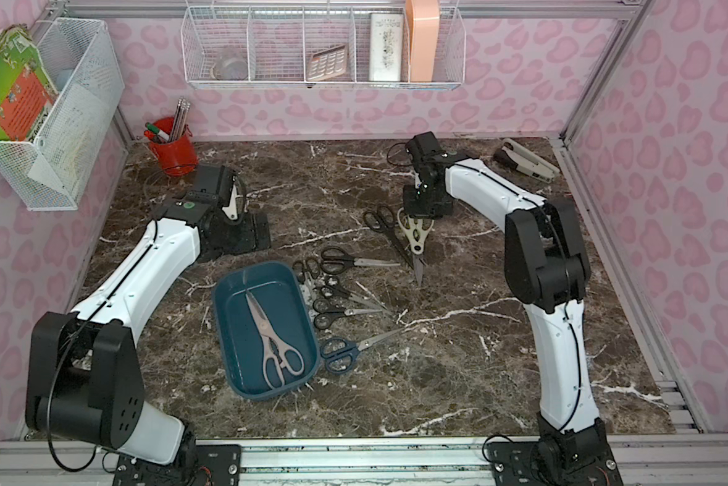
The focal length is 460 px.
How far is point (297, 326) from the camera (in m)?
0.90
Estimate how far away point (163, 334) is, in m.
0.90
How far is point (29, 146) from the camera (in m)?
0.70
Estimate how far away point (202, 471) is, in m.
0.74
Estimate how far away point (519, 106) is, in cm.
120.6
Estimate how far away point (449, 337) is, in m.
0.89
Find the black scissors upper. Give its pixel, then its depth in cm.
(383, 219), 106.1 cm
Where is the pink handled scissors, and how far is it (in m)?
(280, 359), 0.854 m
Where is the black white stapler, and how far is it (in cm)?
(518, 156), 116.0 cm
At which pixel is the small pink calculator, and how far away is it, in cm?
(330, 62), 96.4 cm
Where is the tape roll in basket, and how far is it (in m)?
(228, 68), 0.950 m
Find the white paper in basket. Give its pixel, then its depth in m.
(75, 125), 0.870 m
